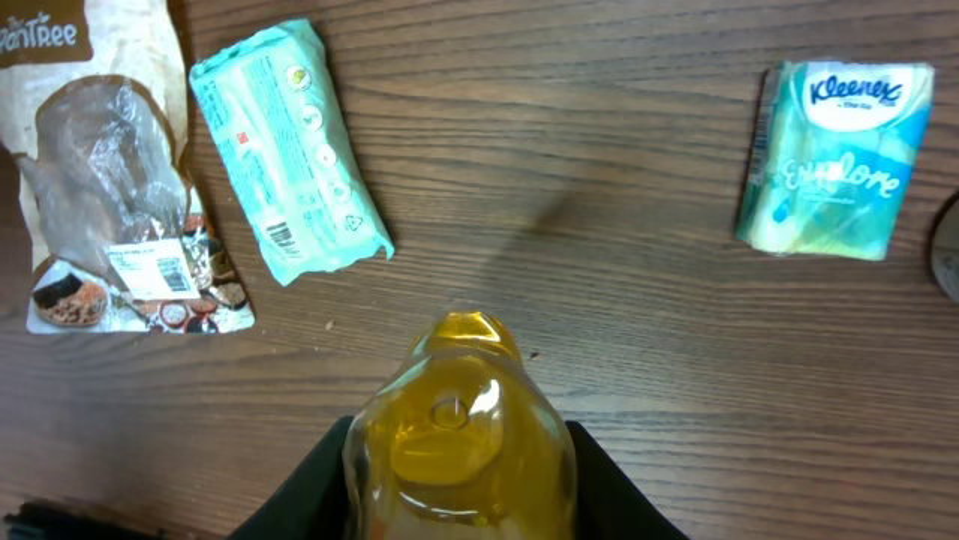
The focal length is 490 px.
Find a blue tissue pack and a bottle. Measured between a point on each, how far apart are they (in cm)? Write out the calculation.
Blue tissue pack: pixel (836, 158), depth ~ 18.8 cm
Bottle: pixel (456, 435), depth ~ 7.4 cm
Difference in the image plane ~ 16.0 cm
Depth difference = 18.8 - 7.4 = 11.4 cm
Distance = sqrt(difference in the image plane**2 + depth difference**2) = sqrt(16.0**2 + 11.4**2) = 19.6 cm
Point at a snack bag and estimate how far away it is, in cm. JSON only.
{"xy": [104, 165], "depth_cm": 27.8}
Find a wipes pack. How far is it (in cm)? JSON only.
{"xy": [288, 150], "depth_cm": 24.8}
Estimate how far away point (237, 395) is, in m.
0.34
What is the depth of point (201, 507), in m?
0.39
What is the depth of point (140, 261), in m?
0.29
